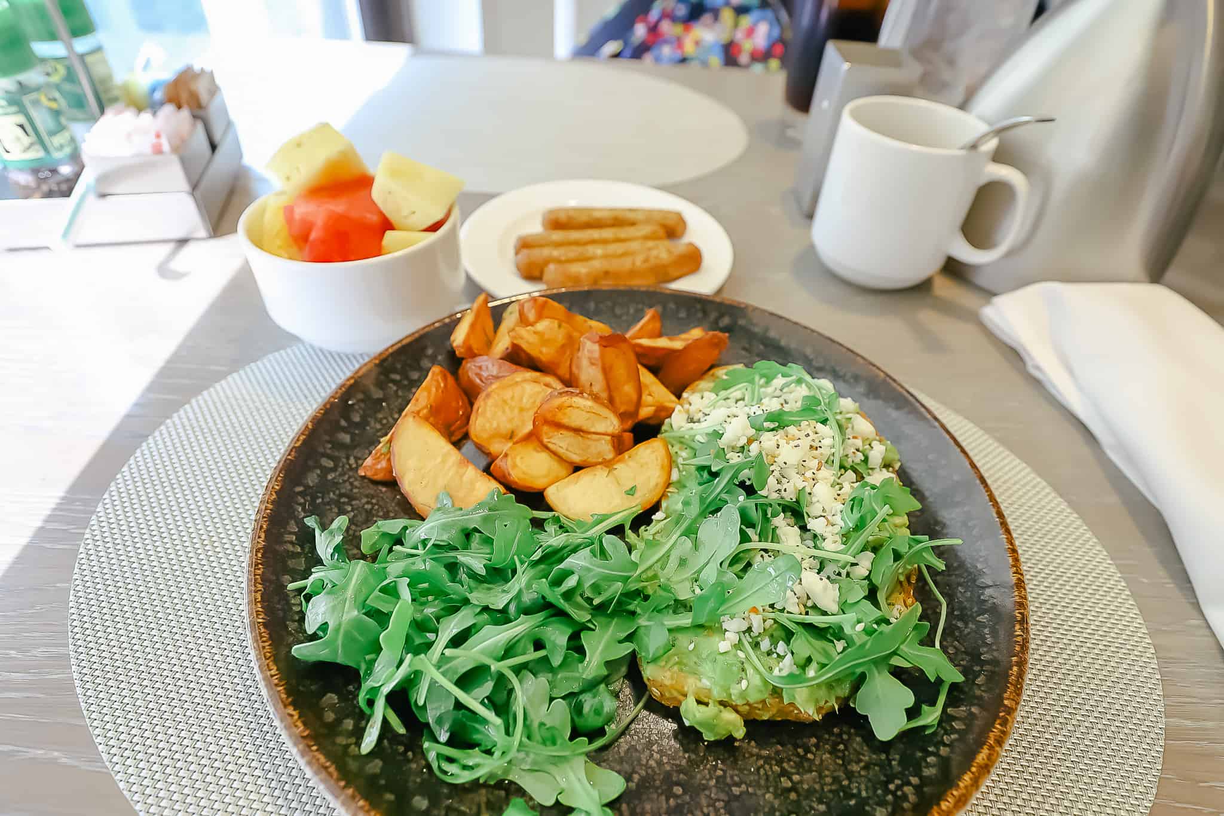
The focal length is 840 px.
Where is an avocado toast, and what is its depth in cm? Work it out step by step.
Location: (793, 542)
Edges: (756, 366), (808, 718)
Size in pixels = √((808 − 756)² + (718 − 366)²) = 356 px
Actual size ≈ 12.7 cm
Distance = focal length × actual size / size in pixels = 840 × 12.7 / 356 = 30.0 cm
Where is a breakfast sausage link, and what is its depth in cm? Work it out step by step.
Location: (628, 268)
Edges: (544, 278), (700, 259)
Size in pixels = √((700 − 544)² + (278 − 259)²) = 157 px
Actual size ≈ 9.0 cm
Distance = focal length × actual size / size in pixels = 840 × 9.0 / 157 = 48.2 cm
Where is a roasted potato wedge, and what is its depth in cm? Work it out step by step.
Location: (615, 483)
Edges: (548, 506), (671, 462)
Size in pixels = √((671 − 548)² + (506 − 462)²) = 131 px
Actual size ≈ 5.1 cm
Distance = focal length × actual size / size in pixels = 840 × 5.1 / 131 = 32.7 cm
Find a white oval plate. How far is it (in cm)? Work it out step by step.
Location: (538, 198)
Edges: (459, 230), (726, 232)
Size in pixels = √((726 − 459)² + (232 − 230)²) = 267 px
Actual size ≈ 16.5 cm
Distance = focal length × actual size / size in pixels = 840 × 16.5 / 267 = 51.9 cm
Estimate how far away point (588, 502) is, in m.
0.324
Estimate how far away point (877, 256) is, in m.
0.491
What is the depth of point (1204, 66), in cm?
41.7
